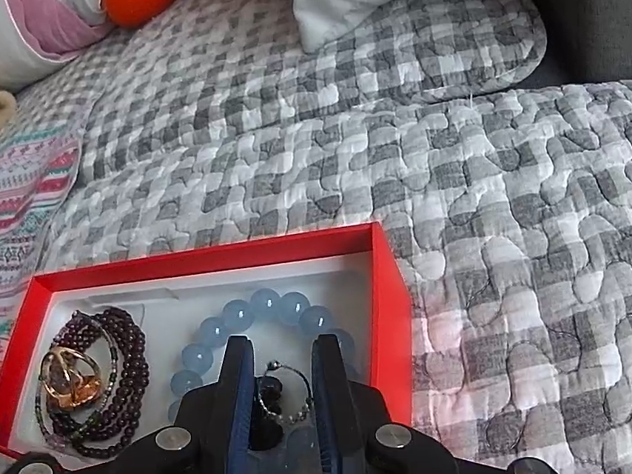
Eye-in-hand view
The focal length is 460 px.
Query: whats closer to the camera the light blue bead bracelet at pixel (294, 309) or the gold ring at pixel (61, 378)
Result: The light blue bead bracelet
